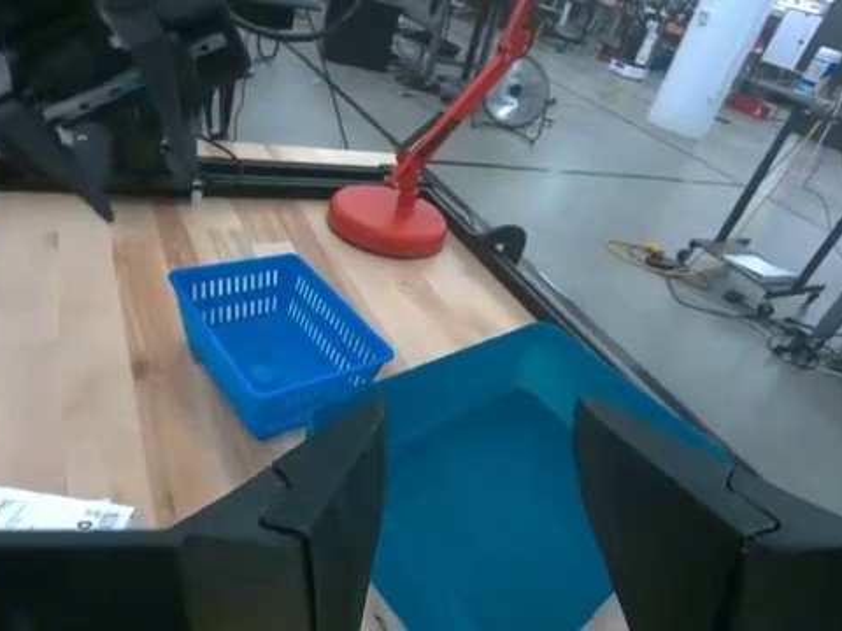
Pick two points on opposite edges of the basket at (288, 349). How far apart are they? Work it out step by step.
True size ≈ 12.2 cm
Edge pixels: (207, 371), (327, 286)
Size in pixels = √((327 - 207)² + (371 - 286)²) = 147 px
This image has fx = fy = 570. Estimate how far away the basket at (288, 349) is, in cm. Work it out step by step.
Distance from the camera = focal length · true size / size in pixels = 570 · 12.2 / 147 = 47.3 cm
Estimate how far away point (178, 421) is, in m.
0.40
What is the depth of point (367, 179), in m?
0.80
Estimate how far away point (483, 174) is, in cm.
350.9
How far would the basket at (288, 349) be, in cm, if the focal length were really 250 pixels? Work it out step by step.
Distance from the camera = focal length · true size / size in pixels = 250 · 12.2 / 147 = 20.7 cm
